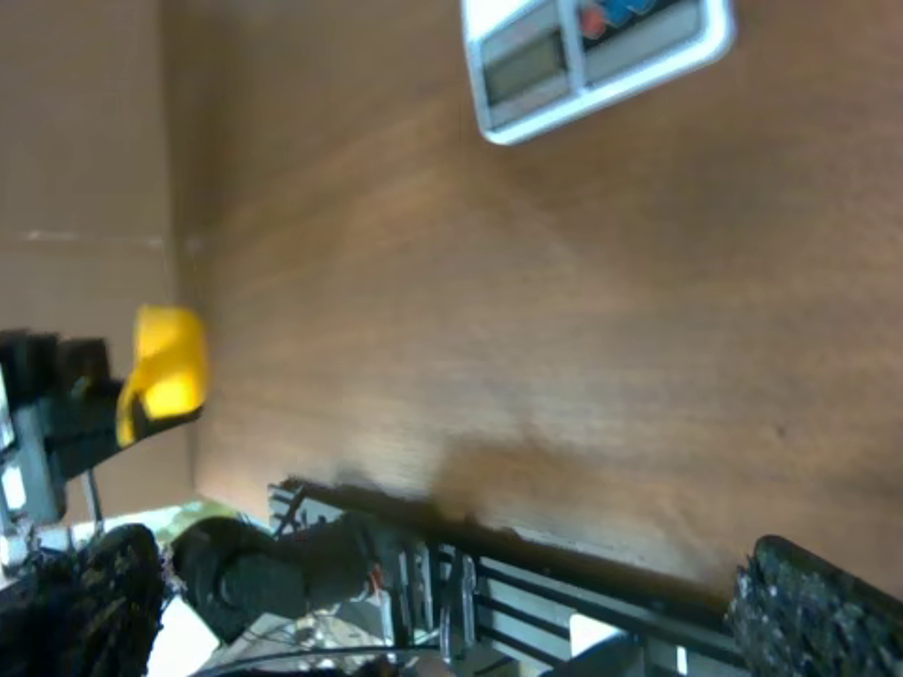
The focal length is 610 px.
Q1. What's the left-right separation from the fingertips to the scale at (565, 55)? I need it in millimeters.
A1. Right by 55 mm.

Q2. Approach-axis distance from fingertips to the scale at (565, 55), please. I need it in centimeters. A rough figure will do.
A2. 28 cm.

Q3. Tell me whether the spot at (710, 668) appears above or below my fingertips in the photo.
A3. Below.

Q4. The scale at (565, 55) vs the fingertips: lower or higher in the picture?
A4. Higher.

